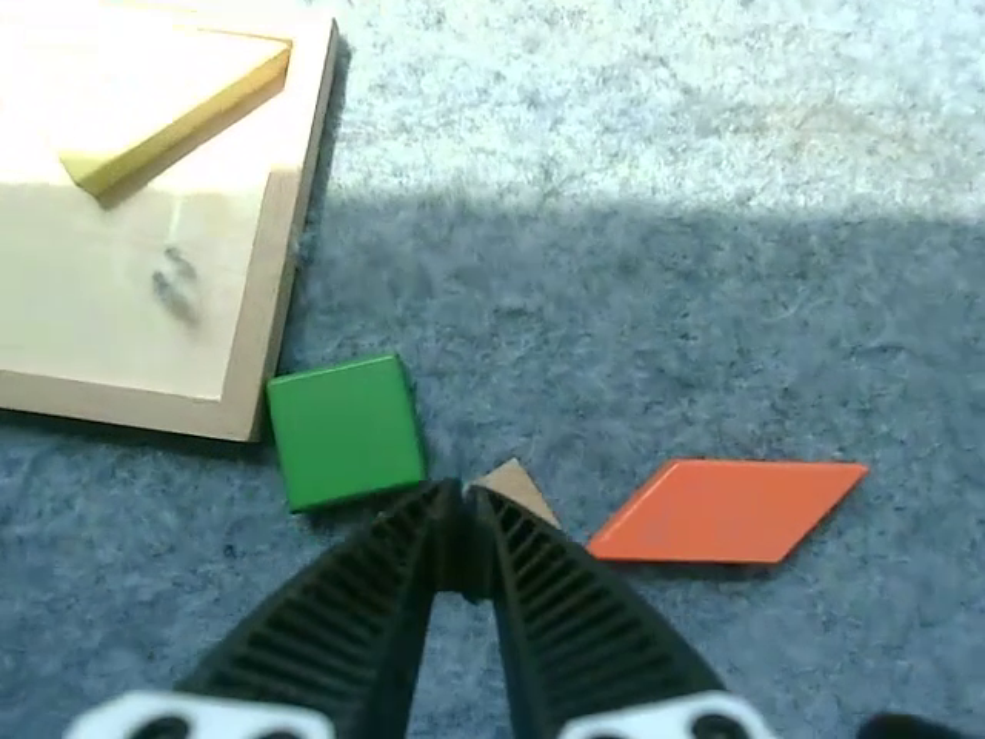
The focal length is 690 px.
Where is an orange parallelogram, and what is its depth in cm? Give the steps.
Pixel: (724, 513)
Endpoints: (727, 459), (727, 562)
Span in pixels = 562 - 459 = 103 px
Real span ≈ 2.5 cm
Distance from the camera = focal length × real span / span in pixels = 690 × 2.5 / 103 = 16.7 cm
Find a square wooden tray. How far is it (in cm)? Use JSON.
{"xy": [285, 262], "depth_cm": 18.2}
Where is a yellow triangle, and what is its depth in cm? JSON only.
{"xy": [177, 100], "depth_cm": 19.2}
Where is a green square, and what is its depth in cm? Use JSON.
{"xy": [347, 433], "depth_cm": 17.5}
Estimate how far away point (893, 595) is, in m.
0.177
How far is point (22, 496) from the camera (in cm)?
18.2
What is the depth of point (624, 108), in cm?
19.6
